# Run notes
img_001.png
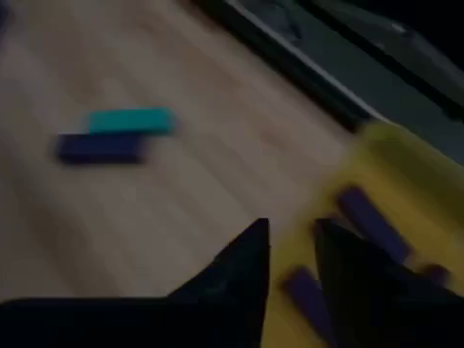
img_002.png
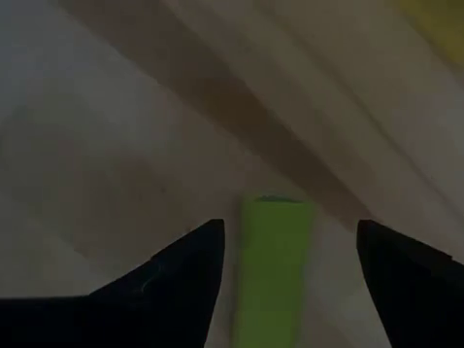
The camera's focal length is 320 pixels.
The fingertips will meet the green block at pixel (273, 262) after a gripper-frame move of 0.6 centimetres to the left, 2.5 centimetres down and 1.6 centimetres forward.
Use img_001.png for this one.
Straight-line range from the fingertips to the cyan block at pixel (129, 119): 24.0 centimetres.
